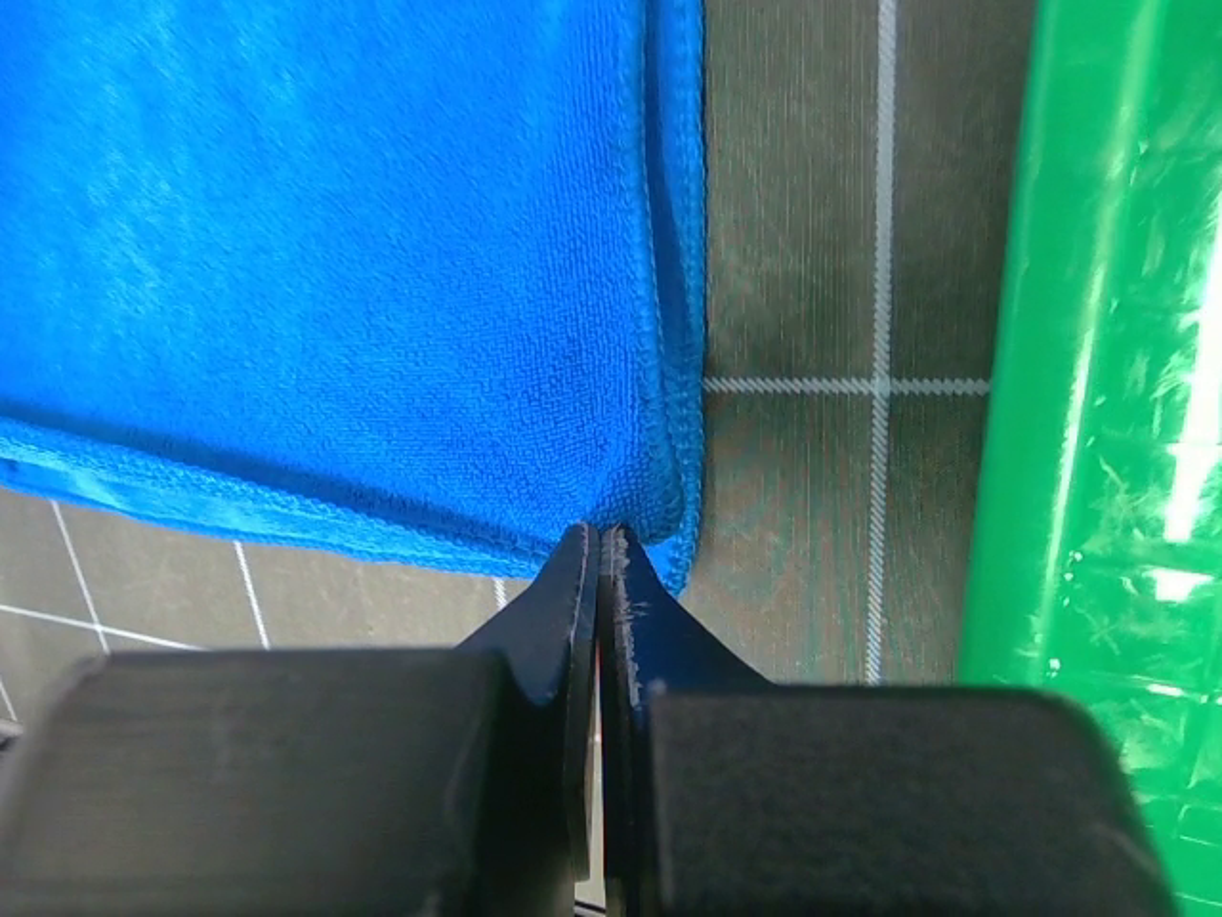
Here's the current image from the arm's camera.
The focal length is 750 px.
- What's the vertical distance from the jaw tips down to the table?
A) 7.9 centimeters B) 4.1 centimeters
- B) 4.1 centimeters
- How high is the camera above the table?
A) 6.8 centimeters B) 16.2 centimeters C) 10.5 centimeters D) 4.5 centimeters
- B) 16.2 centimeters
